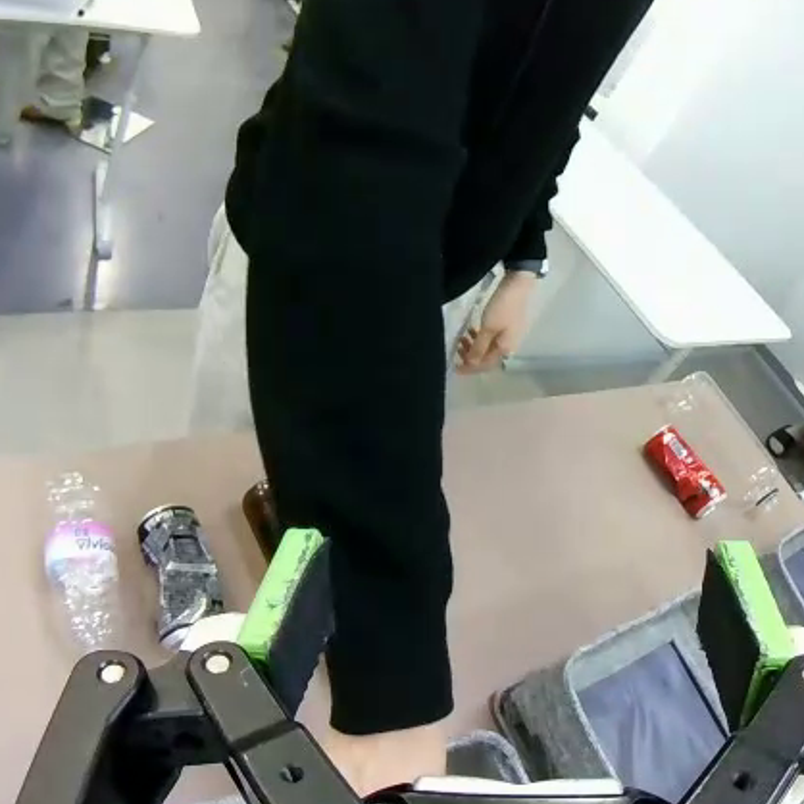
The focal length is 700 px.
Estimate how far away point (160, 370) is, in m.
1.767
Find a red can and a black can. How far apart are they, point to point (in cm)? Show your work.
Red can: at (687, 472), depth ≈ 89.3 cm
Black can: at (179, 551), depth ≈ 49.0 cm
Difference across the image ≈ 51.0 cm
Depth difference = 89.3 - 49.0 = 40.3 cm
Distance = sqrt(difference across the image^2 + depth difference^2) = sqrt(51.0^2 + 40.3^2) = 65.0 cm
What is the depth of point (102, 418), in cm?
157.6
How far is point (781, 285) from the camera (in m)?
3.456
